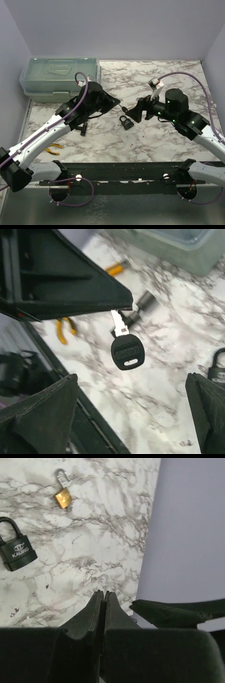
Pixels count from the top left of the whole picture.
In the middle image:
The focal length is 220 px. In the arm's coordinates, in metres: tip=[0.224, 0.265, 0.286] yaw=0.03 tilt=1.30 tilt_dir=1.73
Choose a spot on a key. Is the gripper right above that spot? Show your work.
Key: at (127, 352)
Going straight down, the gripper lands at: (205, 416)
Error right in the image ≈ -0.011 m
Error up in the image ≈ 0.026 m
Image right, in the arm's axes = (cos(yaw), sin(yaw)) = (cos(0.03), sin(0.03)) = (1.000, 0.030)
Image up, in the arm's axes = (-sin(yaw), cos(yaw)) = (-0.030, 1.000)
Move = error right * image right + error up * image up = -0.011 * (1.000, 0.030) + 0.026 * (-0.030, 1.000) = (-0.012, 0.026) m
Goal = tip + move = (0.224, 0.265) + (-0.012, 0.026) = (0.212, 0.291) m
Length of the move = sqrt((-0.012)^2 + 0.026^2) = 0.029 m
Lined up (within 0.02 m)? 0.029 >= 0.02, so no
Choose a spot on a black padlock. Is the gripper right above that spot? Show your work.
Black padlock: at (224, 372)
Going straight down, the gripper lands at: (205, 416)
Error right in the image ≈ 0.045 m
Error up in the image ≈ 0.065 m
Image right, in the arm's axes = (cos(yaw), sin(yaw)) = (cos(0.03), sin(0.03)) = (1.000, 0.030)
Image up, in the arm's axes = (-sin(yaw), cos(yaw)) = (-0.030, 1.000)
Move = error right * image right + error up * image up = 0.045 * (1.000, 0.030) + 0.065 * (-0.030, 1.000) = (0.043, 0.066) m
Goal = tip + move = (0.224, 0.265) + (0.043, 0.066) = (0.267, 0.331) m
Length of the move = sqrt(0.043^2 + 0.066^2) = 0.079 m
Lined up (within 0.02 m)? 0.079 >= 0.02, so no
